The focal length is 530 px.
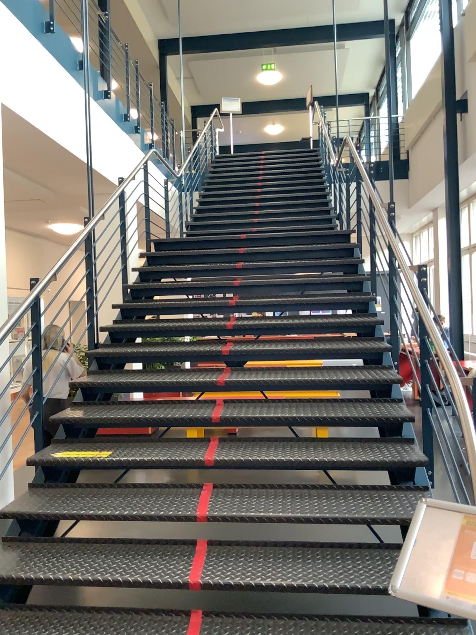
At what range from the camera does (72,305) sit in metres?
3.66

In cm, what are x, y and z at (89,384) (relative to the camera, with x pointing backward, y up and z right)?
(-370, -52, -104)

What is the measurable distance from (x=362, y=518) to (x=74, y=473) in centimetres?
157

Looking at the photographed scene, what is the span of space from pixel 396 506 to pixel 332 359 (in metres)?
1.24

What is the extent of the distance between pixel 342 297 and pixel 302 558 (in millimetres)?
2442

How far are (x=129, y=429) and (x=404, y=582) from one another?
2.21 m

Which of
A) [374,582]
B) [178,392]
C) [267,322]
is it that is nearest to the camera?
[374,582]

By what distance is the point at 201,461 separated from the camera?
296 cm

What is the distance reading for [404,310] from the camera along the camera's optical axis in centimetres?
369

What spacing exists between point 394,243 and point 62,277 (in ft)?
7.06

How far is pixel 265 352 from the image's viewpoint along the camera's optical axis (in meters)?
3.73

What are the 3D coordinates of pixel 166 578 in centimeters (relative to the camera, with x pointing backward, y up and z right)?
(-223, -113, -30)

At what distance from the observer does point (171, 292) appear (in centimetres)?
456

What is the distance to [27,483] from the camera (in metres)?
2.94

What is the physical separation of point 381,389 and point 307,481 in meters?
0.87

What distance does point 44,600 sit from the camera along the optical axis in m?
2.34

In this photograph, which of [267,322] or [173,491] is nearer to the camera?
[173,491]

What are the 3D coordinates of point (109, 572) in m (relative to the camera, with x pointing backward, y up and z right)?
(-2.29, -1.14, -0.56)

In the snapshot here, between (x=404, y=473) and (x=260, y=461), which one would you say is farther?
(x=260, y=461)

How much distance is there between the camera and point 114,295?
4.42 m

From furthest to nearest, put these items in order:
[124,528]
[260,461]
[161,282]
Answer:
[161,282]
[260,461]
[124,528]

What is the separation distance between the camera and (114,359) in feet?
12.4
